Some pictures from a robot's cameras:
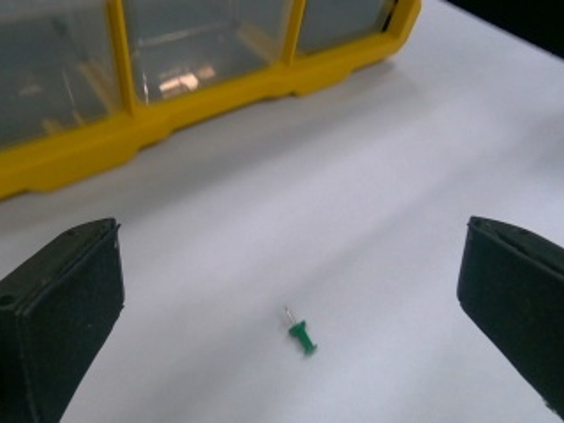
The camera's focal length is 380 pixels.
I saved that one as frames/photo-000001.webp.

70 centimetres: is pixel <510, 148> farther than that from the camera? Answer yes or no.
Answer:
no
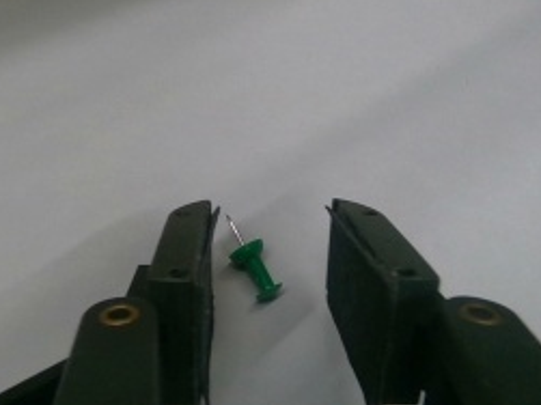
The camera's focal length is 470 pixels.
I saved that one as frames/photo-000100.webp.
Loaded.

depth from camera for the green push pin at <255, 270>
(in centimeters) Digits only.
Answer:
11.5
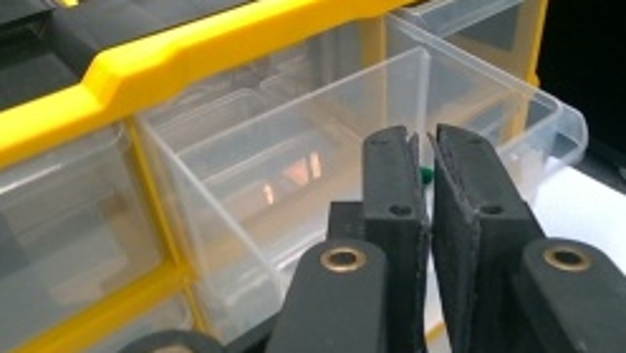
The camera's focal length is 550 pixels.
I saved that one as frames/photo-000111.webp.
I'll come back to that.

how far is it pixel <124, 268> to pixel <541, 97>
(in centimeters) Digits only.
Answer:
17.7
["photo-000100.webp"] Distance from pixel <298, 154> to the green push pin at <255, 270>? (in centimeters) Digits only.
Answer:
4.0
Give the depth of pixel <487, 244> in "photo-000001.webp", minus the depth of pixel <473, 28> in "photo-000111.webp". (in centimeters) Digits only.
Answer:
-21.3
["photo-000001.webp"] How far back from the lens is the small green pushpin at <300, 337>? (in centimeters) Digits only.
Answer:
17.5
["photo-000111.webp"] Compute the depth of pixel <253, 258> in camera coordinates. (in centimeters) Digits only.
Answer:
14.6
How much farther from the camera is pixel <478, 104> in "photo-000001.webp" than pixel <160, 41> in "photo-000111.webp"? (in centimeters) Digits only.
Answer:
14.9
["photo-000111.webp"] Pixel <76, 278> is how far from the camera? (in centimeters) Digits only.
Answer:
22.1
